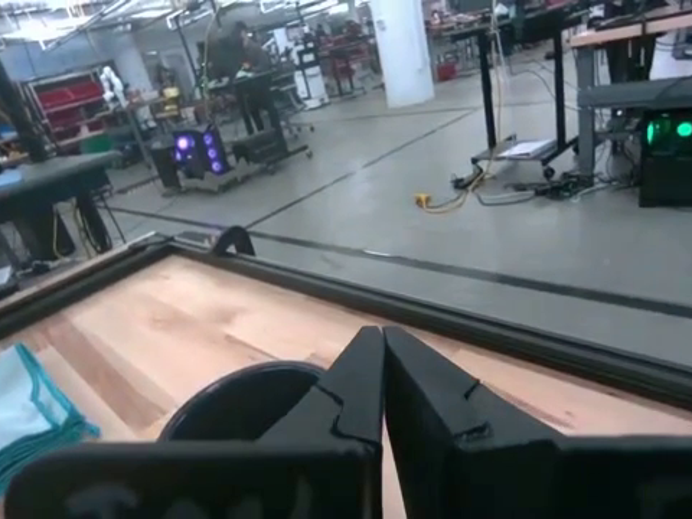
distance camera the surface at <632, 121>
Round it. around 272 cm
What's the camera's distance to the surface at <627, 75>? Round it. around 267 cm
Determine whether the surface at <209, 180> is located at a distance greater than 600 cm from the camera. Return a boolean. false
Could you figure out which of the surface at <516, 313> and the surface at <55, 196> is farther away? the surface at <516, 313>
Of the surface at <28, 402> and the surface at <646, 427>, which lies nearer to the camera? the surface at <646, 427>
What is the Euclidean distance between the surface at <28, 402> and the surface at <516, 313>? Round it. around 176 cm
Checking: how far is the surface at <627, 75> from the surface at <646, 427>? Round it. around 300 cm
